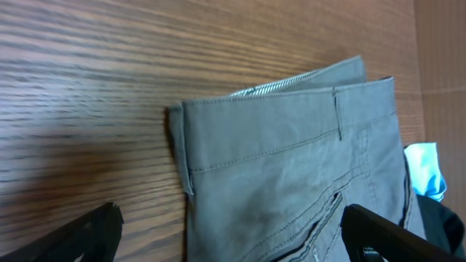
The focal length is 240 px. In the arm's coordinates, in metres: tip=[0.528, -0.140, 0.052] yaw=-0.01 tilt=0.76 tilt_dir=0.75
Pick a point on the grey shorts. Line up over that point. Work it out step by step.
Grey shorts: at (288, 148)
Where the gripper would land: (188, 198)
Offset right in the picture ≈ 0.071 m
Offset up in the picture ≈ 0.027 m
Picture right, in the arm's axes = (cos(yaw), sin(yaw)) = (cos(-0.01), sin(-0.01)) = (1.000, -0.010)
Picture up, in the arm's axes = (-sin(yaw), cos(yaw)) = (0.010, 1.000)
Move = offset right × picture right + offset up × picture up = 0.071 × (1.000, -0.010) + 0.027 × (0.010, 1.000) = (0.071, 0.026) m
New position = tip + move = (0.528, -0.140) + (0.071, 0.026) = (0.599, -0.114) m
Distance to move = √(0.071² + 0.026²) = 0.076 m
Lined up to begin with (within 0.02 m)? 0.076 ≥ 0.02, so no
